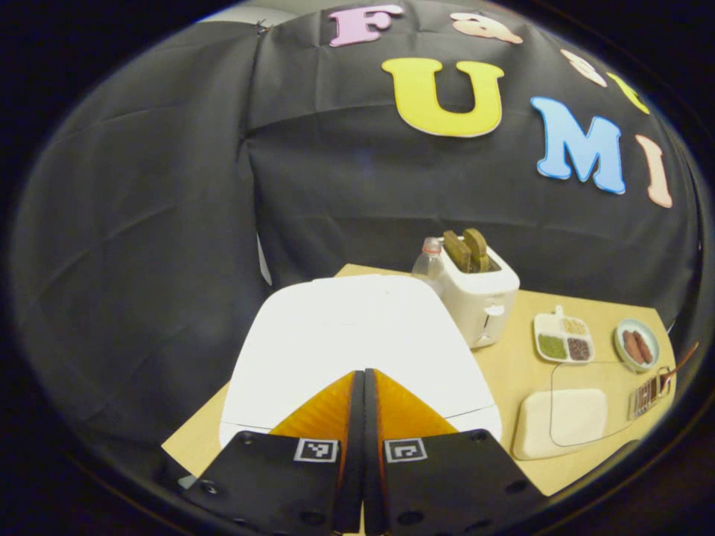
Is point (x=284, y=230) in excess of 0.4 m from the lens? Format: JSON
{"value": true}

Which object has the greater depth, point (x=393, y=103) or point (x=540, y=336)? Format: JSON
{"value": "point (x=393, y=103)"}

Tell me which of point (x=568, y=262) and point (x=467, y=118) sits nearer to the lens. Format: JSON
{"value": "point (x=467, y=118)"}

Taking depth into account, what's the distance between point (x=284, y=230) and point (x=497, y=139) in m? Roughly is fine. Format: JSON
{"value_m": 0.79}

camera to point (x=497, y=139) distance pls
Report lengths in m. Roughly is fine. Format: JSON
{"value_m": 0.47}

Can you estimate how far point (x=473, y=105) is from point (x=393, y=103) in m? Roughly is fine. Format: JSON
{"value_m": 0.23}

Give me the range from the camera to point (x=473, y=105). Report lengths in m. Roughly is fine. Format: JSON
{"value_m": 0.44}

